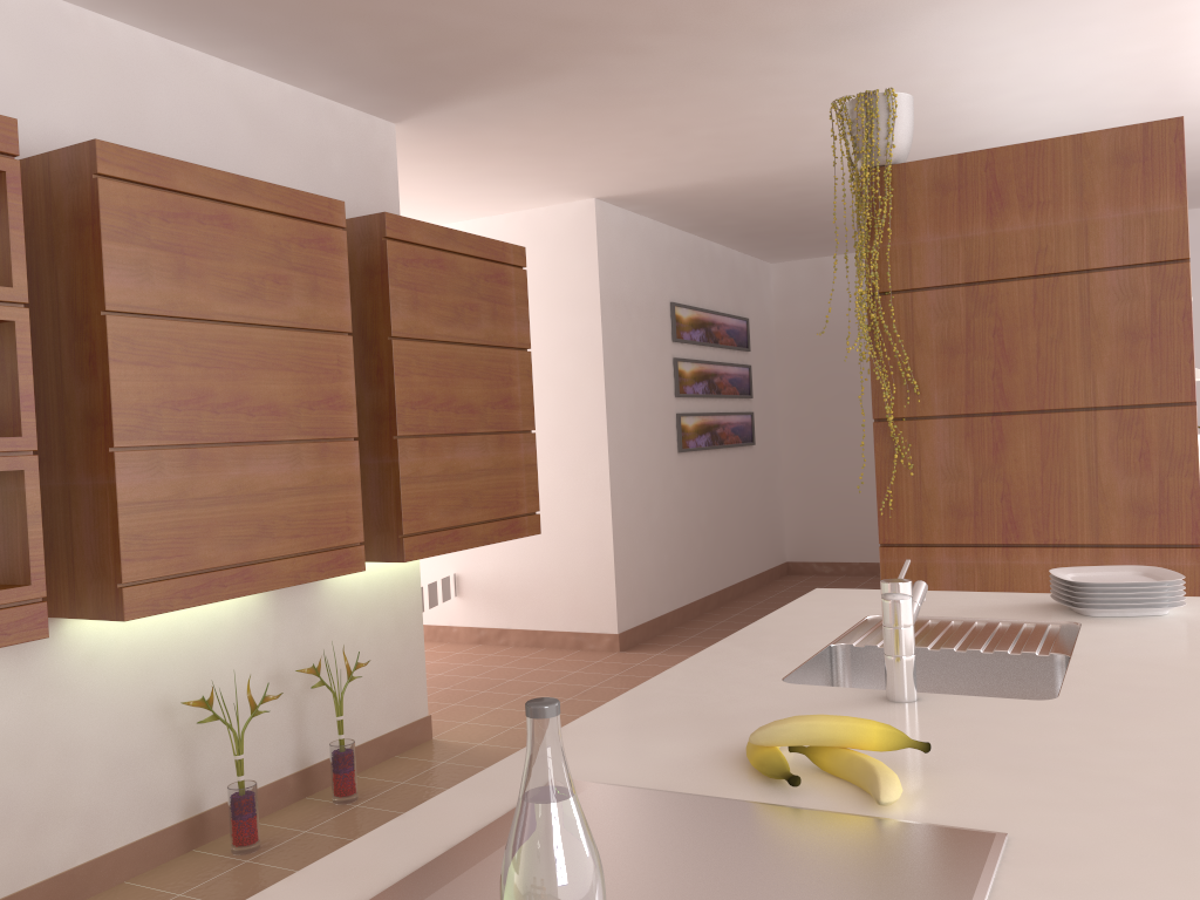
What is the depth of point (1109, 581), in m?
2.06
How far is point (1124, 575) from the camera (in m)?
2.06
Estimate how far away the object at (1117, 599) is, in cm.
207.2
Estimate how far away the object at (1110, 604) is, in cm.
207.2
